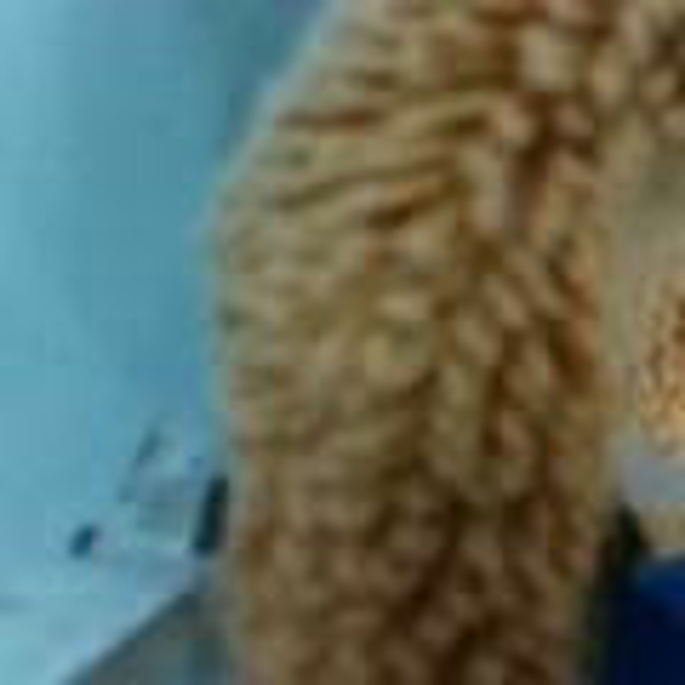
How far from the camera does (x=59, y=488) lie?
0.104m

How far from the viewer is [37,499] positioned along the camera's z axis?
0.104m

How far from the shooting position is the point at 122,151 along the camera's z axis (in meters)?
0.087

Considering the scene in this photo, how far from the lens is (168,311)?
0.314ft

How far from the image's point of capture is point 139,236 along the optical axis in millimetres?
91

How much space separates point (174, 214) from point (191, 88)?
0.013 m

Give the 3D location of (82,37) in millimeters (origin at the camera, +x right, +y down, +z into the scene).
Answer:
(-27, -31, 81)

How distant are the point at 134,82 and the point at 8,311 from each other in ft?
0.091

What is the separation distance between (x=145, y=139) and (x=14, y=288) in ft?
0.070

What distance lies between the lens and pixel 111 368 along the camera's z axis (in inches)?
3.86

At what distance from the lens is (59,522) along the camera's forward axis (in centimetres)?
10.6

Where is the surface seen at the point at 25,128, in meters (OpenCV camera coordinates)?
(-0.033, -0.023, 0.084)

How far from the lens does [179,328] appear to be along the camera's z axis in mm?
97

